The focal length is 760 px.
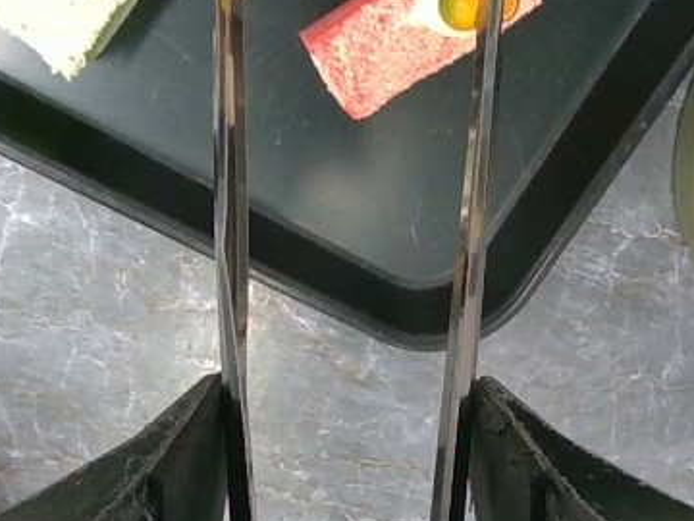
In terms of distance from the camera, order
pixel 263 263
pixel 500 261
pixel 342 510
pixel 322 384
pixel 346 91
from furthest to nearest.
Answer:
1. pixel 342 510
2. pixel 322 384
3. pixel 500 261
4. pixel 263 263
5. pixel 346 91

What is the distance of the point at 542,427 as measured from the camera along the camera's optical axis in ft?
0.367

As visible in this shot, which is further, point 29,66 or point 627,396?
point 627,396

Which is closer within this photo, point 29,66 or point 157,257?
point 29,66

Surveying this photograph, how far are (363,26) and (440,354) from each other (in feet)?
0.440

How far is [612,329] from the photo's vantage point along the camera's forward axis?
302mm

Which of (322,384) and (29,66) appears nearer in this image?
(29,66)

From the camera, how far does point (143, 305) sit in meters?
0.274

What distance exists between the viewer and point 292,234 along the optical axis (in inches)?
10.57

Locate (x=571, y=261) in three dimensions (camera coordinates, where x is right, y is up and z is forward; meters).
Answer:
(0.086, -0.001, 0.288)

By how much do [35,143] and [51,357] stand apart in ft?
0.284

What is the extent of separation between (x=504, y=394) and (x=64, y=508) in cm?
7.4

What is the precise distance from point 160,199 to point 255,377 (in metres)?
0.083

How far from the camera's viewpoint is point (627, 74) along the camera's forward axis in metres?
0.255

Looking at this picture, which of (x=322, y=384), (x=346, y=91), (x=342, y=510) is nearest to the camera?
(x=346, y=91)

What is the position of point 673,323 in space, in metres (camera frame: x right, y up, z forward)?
(0.133, -0.026, 0.304)

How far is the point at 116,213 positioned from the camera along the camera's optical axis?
0.859 feet

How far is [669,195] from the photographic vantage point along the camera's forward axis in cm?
28.4

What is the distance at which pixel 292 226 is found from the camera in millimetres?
269

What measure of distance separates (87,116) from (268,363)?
4.31 inches

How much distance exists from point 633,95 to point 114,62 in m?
0.168

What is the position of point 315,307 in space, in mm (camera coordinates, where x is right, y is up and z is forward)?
(-11, -16, 257)

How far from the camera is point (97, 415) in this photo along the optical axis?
288 millimetres
